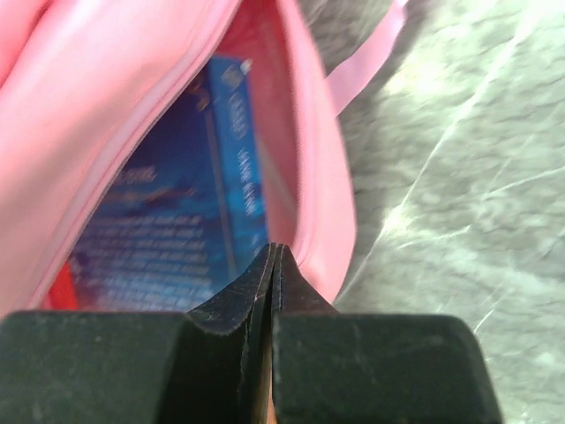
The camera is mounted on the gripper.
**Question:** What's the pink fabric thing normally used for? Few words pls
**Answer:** Holding or carrying items

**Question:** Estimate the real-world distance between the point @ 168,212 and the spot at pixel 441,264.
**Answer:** 0.160 m

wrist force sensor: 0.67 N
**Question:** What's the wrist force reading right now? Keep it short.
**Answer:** 0.67 N

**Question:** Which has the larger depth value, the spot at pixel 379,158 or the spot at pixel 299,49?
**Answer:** the spot at pixel 379,158

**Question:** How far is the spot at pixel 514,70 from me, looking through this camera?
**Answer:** 0.172 m

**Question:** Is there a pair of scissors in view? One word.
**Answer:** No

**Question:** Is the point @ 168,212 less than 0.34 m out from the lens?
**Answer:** yes

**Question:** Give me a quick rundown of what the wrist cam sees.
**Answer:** A pink fabric bag or pouch lies open on a grey-green marbled surface, with a dark blue printed item and a bit of something red inside. The dark gripper fingers are at the bottom of the frame, near the opening.

